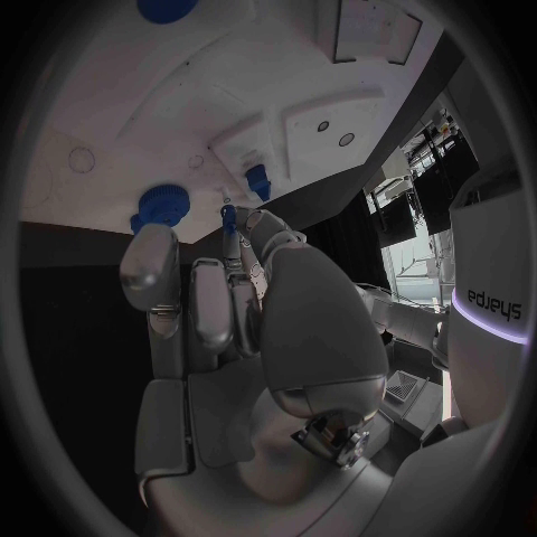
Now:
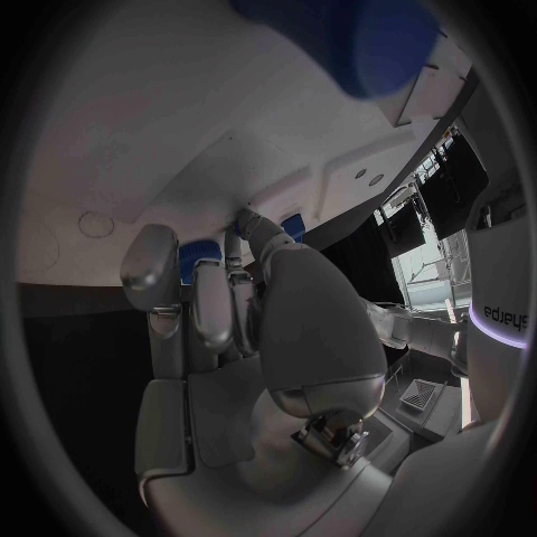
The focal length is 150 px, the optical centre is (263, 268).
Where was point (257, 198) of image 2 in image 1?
[216, 142]
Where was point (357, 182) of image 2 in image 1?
[322, 138]
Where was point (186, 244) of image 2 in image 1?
[155, 188]
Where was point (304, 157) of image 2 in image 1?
[254, 102]
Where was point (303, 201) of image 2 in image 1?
[264, 150]
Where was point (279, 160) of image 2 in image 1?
[228, 104]
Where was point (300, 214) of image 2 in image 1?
[263, 165]
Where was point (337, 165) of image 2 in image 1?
[292, 112]
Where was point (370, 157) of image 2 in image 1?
[330, 107]
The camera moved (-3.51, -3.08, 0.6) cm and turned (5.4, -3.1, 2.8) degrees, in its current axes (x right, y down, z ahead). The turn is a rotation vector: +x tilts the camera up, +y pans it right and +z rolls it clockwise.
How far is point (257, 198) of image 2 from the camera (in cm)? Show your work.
Match in image 1: (216, 142)
Lens distortion: too large to triangulate
Estimated depth ≈ 11.2 cm
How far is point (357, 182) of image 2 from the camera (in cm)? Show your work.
Match in image 1: (322, 138)
Lens distortion: too large to triangulate
Estimated depth ≈ 13.9 cm
